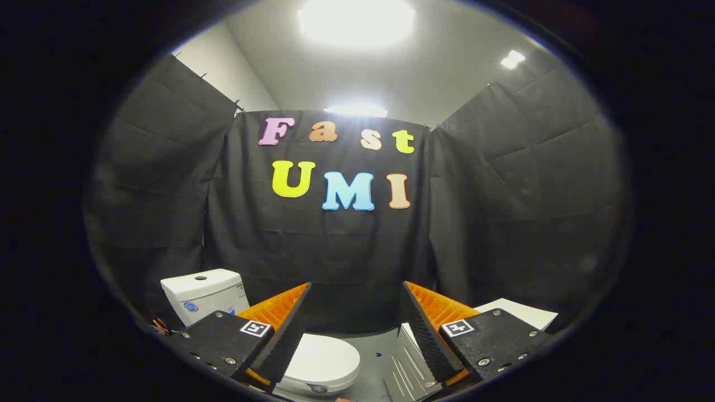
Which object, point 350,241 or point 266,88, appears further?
point 266,88

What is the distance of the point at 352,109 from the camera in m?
2.855

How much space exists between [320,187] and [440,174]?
33.22 inches

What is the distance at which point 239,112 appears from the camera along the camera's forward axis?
48.45 inches

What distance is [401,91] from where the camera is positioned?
230.6 cm

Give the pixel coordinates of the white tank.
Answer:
(204, 296)

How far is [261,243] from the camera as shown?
1.032 meters

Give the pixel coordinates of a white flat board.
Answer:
(520, 313)

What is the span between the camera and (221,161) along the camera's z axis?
3.478ft

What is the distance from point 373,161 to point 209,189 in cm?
126.4

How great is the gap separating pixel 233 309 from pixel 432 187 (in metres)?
1.371

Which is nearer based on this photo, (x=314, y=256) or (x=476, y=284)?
(x=476, y=284)

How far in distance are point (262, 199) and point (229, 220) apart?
0.302 meters

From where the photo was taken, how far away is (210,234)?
3.009 ft

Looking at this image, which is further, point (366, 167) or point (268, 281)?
point (366, 167)

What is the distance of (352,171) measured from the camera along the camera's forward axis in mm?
1256

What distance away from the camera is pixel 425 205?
1214 mm

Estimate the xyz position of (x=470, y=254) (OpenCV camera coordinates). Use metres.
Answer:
(0.571, 0.278, 0.821)

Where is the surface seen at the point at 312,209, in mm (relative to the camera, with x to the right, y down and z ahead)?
(-319, 8, 1135)
